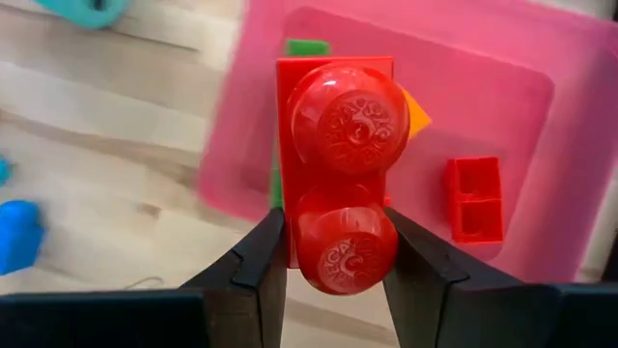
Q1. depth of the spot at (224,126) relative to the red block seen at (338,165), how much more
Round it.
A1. ~20 centimetres

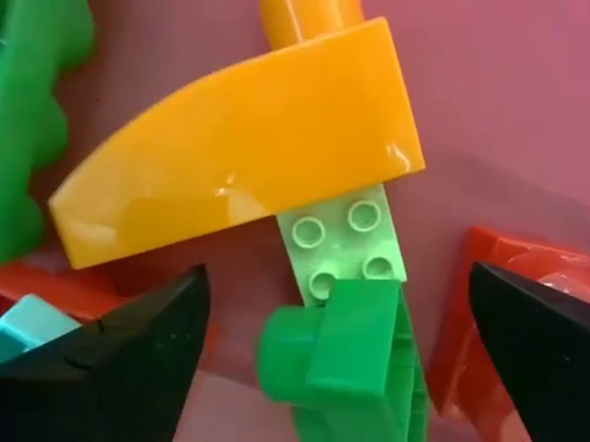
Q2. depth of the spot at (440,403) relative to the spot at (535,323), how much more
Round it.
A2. ~5 centimetres

